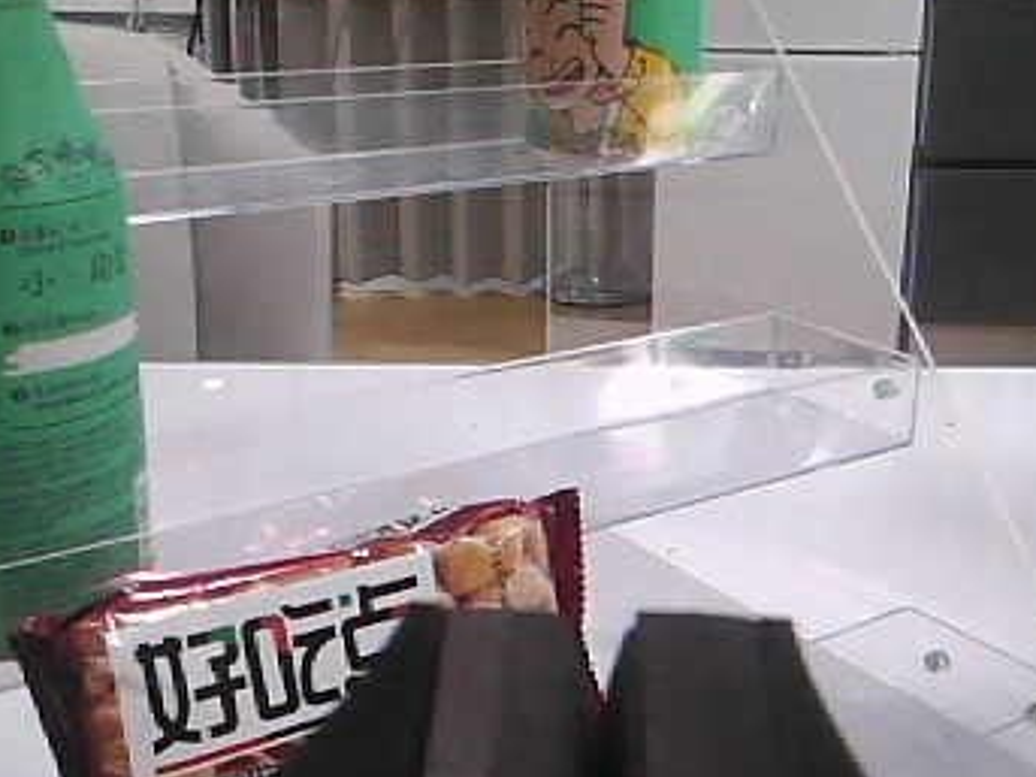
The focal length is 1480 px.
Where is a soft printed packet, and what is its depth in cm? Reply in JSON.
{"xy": [179, 687], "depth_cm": 32.9}
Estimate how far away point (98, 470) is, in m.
0.360
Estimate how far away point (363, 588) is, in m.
0.355
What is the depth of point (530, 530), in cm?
38.5
